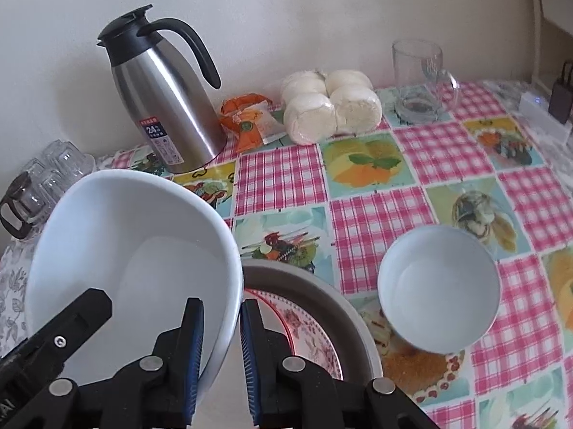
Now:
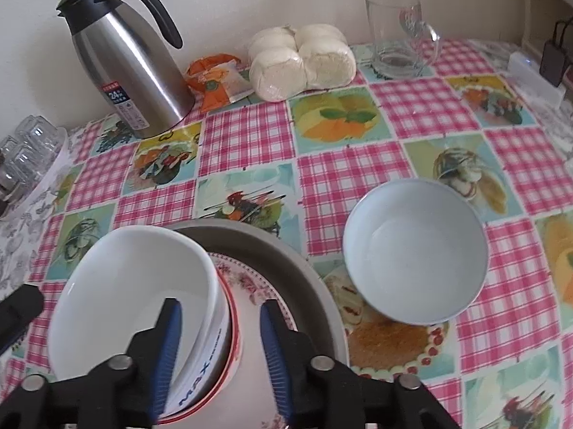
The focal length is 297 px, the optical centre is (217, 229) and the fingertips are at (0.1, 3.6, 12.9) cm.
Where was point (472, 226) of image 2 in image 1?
[486, 265]
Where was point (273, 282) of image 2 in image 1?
[316, 317]
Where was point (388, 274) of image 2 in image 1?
[413, 309]
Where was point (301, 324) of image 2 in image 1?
[343, 357]
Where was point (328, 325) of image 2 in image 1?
[367, 357]
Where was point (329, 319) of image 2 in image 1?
[368, 351]
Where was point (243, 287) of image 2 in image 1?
[287, 322]
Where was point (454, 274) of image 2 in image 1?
[469, 308]
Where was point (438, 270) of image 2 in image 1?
[456, 305]
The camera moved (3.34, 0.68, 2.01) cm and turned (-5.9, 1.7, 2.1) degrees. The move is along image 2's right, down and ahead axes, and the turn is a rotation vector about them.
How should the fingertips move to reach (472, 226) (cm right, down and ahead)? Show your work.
Same point in image 1: (486, 265)
Lens distortion: too large to triangulate
Depth ~ 16.0 cm
Right of the camera ~ 18.9 cm
Down from the camera ~ -0.2 cm
Offset = (right, down, depth) - fingertips = (18.9, -0.2, 16.0) - (0.1, 3.6, 12.9) = (18.8, -3.8, 3.1) cm
Is that point where the fingertips would close? no
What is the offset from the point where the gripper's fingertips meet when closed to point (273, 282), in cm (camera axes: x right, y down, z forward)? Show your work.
Same point in image 1: (316, 317)
Lens distortion: too large to triangulate
Depth ~ 20.1 cm
Right of the camera ~ 3.9 cm
Down from the camera ~ 3.7 cm
Offset = (right, down, depth) - fingertips = (3.9, 3.7, 20.1) - (0.1, 3.6, 12.9) = (3.8, 0.1, 7.2) cm
Is that point where the fingertips would close? no
